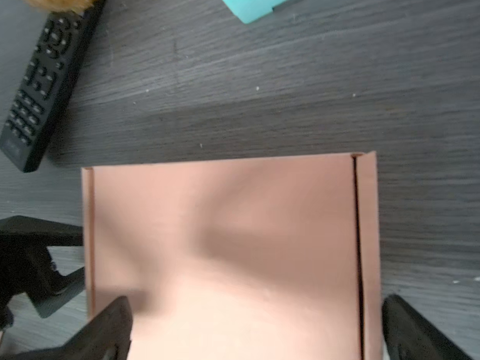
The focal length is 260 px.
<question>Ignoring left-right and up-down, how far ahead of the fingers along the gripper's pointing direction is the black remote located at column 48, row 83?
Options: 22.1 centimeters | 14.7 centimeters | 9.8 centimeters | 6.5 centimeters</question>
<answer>14.7 centimeters</answer>
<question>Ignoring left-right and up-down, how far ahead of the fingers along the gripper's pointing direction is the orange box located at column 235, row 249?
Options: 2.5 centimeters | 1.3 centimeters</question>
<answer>2.5 centimeters</answer>
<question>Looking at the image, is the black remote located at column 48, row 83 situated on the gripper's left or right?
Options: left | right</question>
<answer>left</answer>
